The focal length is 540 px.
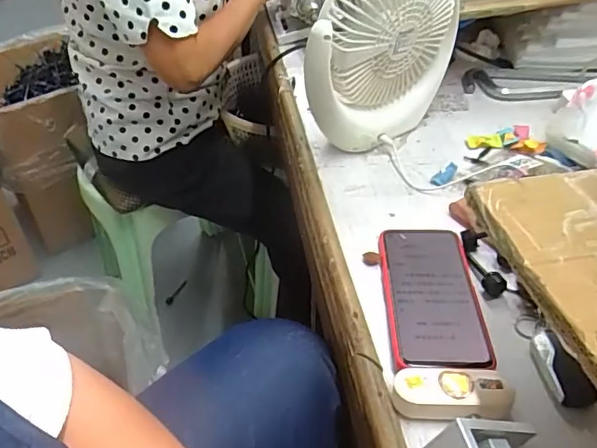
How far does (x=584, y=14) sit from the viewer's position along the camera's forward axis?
76.1cm

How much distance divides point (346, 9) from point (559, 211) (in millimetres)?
292

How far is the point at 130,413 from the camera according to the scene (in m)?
0.324

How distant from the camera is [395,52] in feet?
1.909

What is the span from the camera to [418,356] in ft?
1.387

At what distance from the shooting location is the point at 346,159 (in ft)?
2.112

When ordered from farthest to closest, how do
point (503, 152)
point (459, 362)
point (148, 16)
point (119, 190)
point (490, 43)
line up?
point (119, 190)
point (490, 43)
point (148, 16)
point (503, 152)
point (459, 362)

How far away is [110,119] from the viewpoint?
0.892 meters

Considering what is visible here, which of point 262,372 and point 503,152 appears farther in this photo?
point 503,152

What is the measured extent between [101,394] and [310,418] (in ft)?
0.583

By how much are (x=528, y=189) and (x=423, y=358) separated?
0.149 meters

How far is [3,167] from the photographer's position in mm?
1346

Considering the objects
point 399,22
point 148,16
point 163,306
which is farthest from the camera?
point 163,306

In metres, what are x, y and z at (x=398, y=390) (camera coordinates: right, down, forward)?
(0.073, 0.121, 0.392)

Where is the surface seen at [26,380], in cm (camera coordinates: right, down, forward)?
(-15.5, 8.9, 30.0)

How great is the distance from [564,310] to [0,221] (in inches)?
51.51

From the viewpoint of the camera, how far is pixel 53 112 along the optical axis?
1257mm

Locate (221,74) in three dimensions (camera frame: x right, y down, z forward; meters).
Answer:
(-0.137, -0.268, 0.956)

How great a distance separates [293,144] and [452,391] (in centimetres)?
37.4

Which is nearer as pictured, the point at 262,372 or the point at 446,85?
the point at 262,372

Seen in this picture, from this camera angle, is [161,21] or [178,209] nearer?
[161,21]

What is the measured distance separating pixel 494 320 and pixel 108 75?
694mm

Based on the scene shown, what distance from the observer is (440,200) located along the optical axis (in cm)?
57.9
